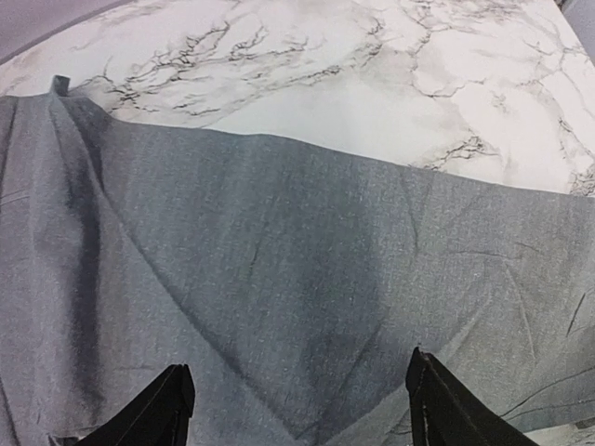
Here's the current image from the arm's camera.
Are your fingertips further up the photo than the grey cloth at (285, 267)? no
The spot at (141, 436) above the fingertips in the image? no
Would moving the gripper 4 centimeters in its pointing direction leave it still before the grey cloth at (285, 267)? yes
